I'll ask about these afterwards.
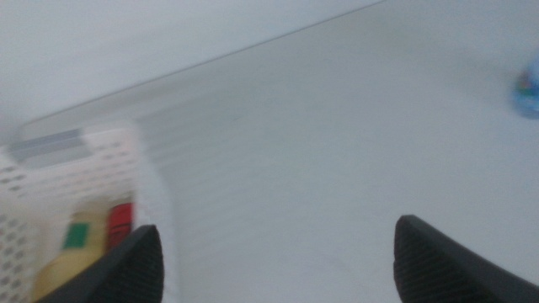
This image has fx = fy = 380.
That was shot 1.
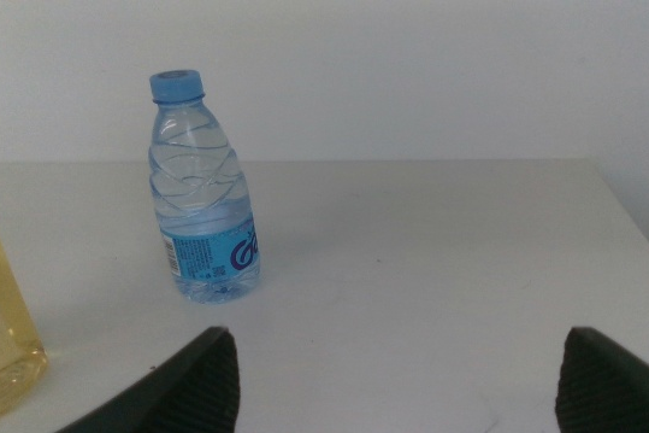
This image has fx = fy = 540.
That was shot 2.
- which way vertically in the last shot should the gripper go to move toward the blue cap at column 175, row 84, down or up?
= up
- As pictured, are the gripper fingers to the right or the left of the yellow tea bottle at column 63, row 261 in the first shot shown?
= right
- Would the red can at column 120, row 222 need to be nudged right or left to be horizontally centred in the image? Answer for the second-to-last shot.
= right
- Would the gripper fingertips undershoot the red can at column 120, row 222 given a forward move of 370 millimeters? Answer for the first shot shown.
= Nope.
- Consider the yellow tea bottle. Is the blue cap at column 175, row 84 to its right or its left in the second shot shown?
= right
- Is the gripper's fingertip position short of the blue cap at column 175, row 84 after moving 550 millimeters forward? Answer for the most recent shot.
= Nope.
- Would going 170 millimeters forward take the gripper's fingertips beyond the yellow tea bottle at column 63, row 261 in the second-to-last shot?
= Nope.
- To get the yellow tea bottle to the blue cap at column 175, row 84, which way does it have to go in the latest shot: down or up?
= up
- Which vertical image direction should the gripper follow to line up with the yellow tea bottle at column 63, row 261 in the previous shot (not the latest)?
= down
